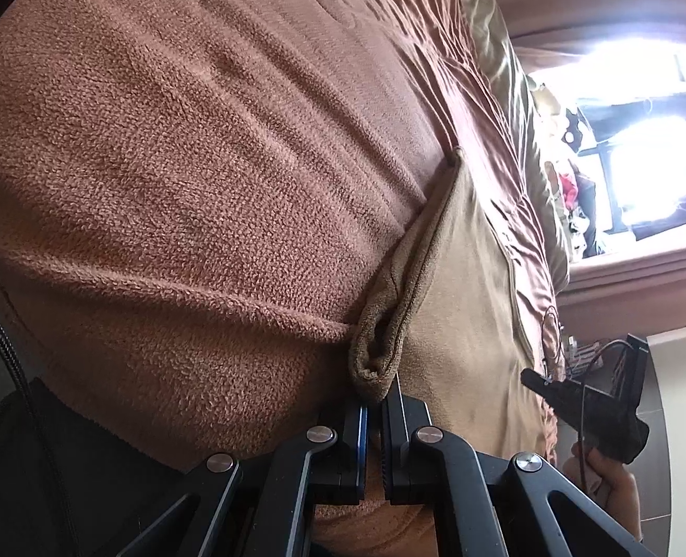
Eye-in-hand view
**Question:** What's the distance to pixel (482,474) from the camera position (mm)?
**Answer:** 60 millimeters

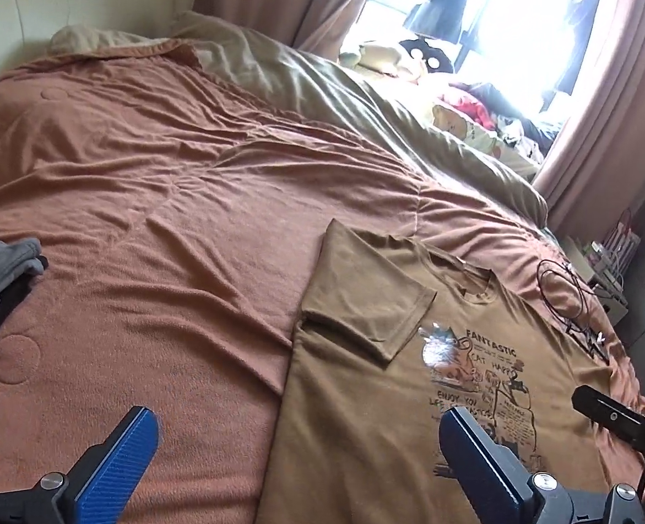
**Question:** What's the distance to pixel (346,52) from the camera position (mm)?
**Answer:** 1295 millimeters

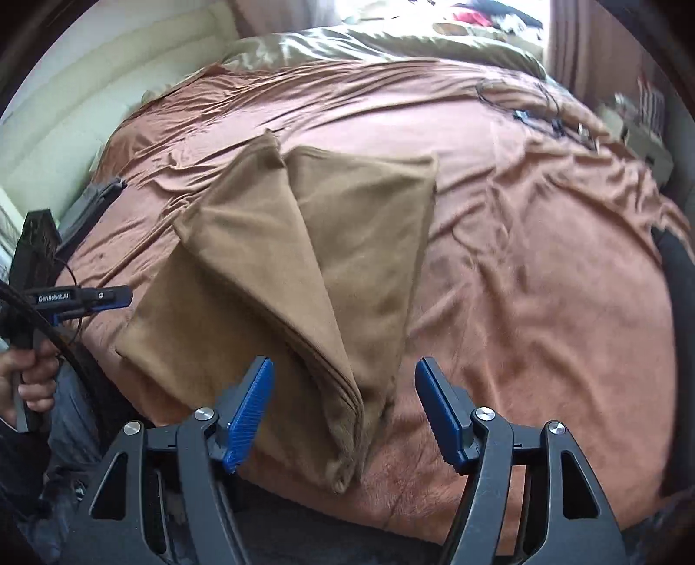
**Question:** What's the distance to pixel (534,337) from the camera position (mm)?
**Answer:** 173 millimeters

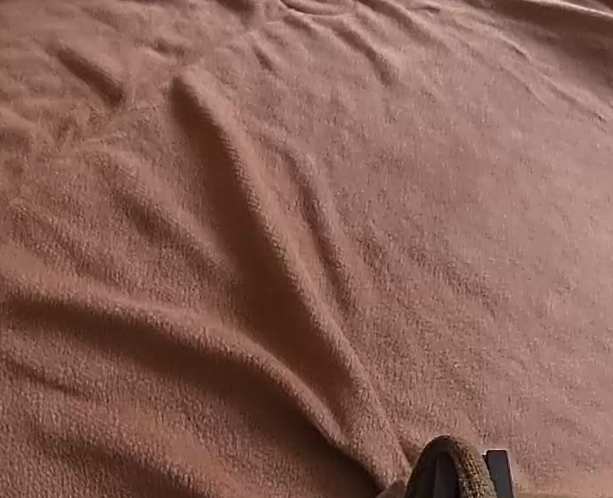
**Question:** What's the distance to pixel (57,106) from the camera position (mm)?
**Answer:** 244 millimeters

